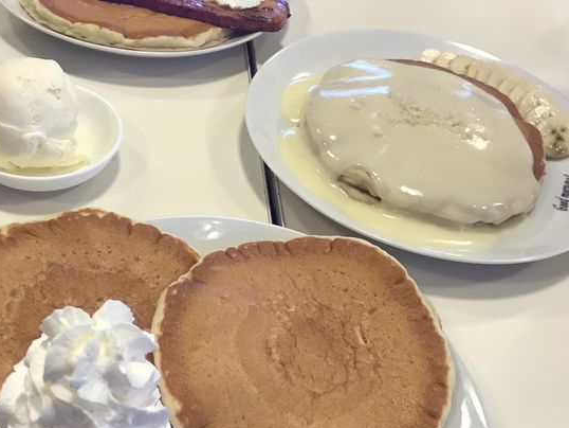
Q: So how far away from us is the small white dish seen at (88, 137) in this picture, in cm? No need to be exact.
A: Approximately 57 cm.
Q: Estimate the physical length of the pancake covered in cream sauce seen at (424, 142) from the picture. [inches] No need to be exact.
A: 5 in.
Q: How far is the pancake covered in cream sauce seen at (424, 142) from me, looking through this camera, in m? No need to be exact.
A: I'd estimate 0.57 m.
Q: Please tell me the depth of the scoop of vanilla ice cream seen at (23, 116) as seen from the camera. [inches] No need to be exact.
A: 21 in.
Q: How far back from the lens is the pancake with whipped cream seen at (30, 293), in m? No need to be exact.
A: Roughly 0.47 m.
